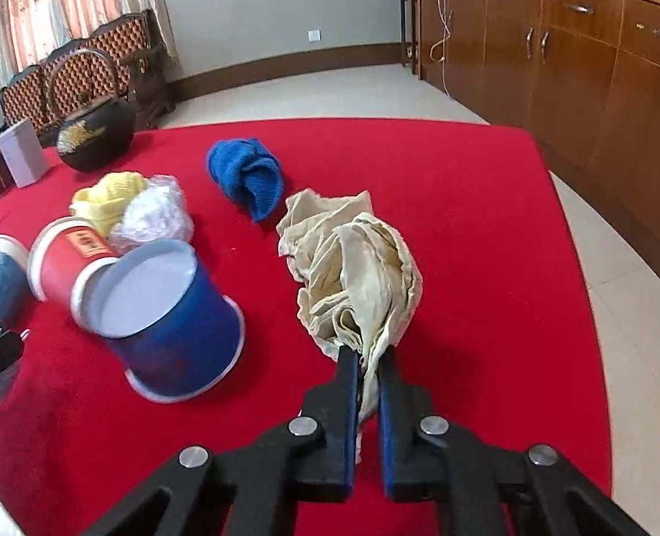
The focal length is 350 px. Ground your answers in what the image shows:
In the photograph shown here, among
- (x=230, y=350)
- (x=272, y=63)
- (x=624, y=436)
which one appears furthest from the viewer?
(x=272, y=63)

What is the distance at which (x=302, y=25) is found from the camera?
212.9cm

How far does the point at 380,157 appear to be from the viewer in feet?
1.07

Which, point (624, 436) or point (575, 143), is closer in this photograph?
point (624, 436)

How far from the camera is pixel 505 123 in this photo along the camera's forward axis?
131.0 cm

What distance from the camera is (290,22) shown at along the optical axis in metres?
2.10

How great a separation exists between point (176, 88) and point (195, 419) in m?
2.81

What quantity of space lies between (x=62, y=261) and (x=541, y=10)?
4.702ft

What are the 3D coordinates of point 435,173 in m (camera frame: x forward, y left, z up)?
(0.296, -0.093, 0.085)

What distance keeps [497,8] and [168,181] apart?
1513 millimetres

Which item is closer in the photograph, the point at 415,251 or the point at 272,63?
the point at 415,251

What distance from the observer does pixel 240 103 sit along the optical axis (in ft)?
6.79

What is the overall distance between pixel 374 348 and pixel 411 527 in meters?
0.08

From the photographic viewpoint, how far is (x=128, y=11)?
173.9 centimetres

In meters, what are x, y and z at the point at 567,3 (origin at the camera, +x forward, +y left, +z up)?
(0.695, -0.737, 0.862)

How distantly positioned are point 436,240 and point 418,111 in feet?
5.36

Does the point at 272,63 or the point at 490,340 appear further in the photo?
the point at 272,63

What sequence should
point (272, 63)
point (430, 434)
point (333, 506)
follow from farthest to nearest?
point (272, 63) > point (333, 506) > point (430, 434)

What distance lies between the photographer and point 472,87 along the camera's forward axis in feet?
4.85

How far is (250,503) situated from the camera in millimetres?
53

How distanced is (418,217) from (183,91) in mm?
2737

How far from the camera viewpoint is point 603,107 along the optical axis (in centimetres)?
74.3

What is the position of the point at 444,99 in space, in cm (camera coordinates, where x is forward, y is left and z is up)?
(172.7, -61.6, 93.9)
